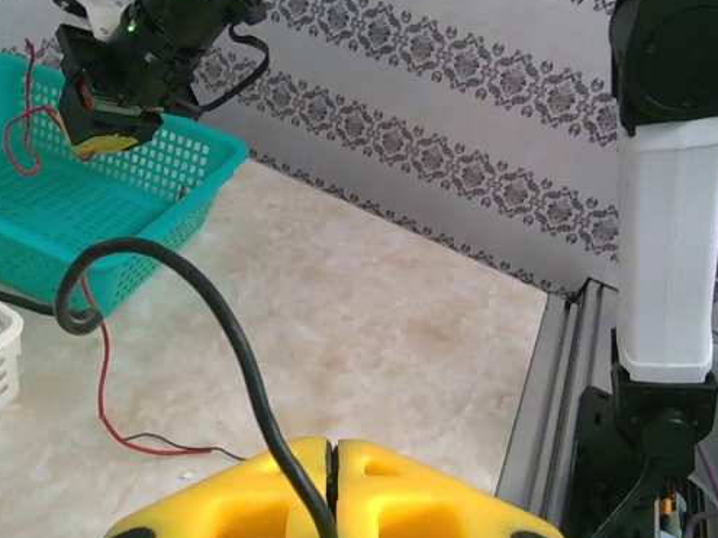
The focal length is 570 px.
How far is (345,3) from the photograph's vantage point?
71.9 cm

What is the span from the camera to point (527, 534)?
0.216 feet

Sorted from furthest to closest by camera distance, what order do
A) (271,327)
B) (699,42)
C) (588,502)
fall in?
(271,327) > (588,502) > (699,42)

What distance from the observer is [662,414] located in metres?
0.414

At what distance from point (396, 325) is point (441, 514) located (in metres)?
0.534

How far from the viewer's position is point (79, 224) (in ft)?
1.954

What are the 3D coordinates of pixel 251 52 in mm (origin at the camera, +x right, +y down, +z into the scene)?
(-154, -309, 804)

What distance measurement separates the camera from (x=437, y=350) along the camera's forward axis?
0.593 meters

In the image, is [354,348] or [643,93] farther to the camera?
[354,348]

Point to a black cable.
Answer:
[216,300]

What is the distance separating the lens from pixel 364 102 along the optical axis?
77.5 cm

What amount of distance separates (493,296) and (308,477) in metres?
0.635

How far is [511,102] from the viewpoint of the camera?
70.1 cm

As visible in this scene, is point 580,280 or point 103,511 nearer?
point 103,511

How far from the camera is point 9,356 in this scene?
393mm

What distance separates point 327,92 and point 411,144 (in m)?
0.139

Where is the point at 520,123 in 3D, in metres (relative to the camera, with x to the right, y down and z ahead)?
(0.198, -0.179, 0.710)

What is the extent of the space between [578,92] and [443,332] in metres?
0.321
